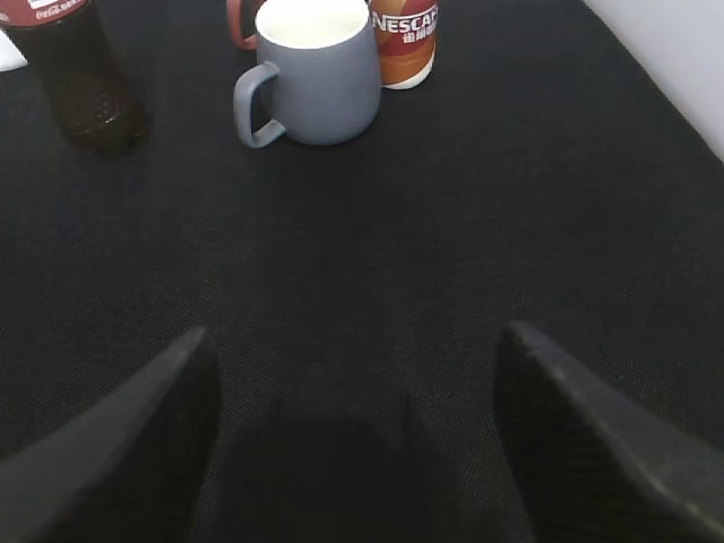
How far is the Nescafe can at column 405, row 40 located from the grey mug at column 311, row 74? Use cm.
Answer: around 7.4 cm
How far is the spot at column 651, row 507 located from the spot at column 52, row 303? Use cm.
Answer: around 28.3 cm
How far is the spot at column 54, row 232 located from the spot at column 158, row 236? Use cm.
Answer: around 5.8 cm
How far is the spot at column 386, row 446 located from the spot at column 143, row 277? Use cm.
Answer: around 14.8 cm
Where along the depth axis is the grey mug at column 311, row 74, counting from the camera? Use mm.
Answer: around 292 mm
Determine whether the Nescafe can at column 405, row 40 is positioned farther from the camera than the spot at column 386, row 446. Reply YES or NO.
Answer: YES
